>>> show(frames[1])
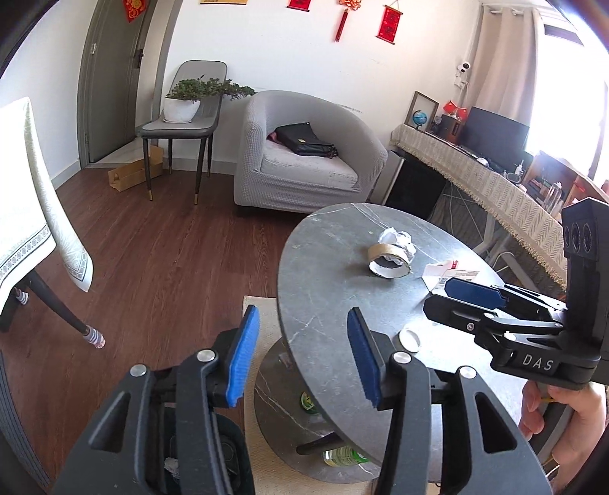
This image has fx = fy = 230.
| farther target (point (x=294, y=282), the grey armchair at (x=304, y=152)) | the grey armchair at (x=304, y=152) |
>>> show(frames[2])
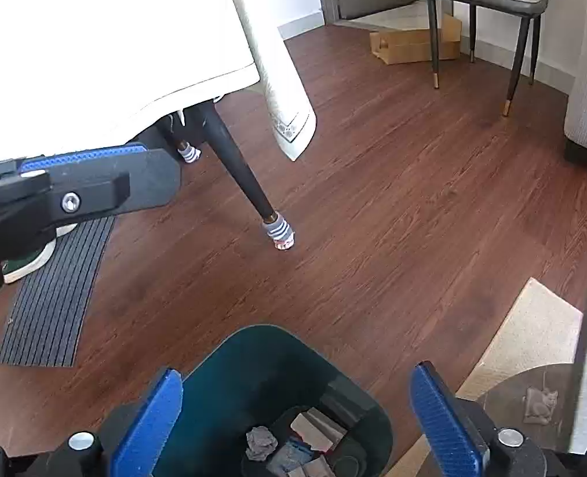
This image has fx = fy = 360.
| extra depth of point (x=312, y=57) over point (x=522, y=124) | 23.1 in |
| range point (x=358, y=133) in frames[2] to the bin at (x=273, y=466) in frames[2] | 37.2 in |
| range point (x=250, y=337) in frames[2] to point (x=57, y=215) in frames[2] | 13.6 in |
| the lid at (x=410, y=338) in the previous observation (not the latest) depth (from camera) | 8.3 in |
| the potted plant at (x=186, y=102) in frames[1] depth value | 36.3 in |
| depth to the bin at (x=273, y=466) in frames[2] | 19.6 in |
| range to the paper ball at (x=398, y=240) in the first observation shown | 11.3 in |
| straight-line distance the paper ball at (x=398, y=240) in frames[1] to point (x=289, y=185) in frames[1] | 33.1 in |
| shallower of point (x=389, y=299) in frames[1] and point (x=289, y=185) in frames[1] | point (x=389, y=299) in frames[1] |
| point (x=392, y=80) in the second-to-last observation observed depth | 48.8 in |
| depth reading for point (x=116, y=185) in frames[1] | 44.4 in |
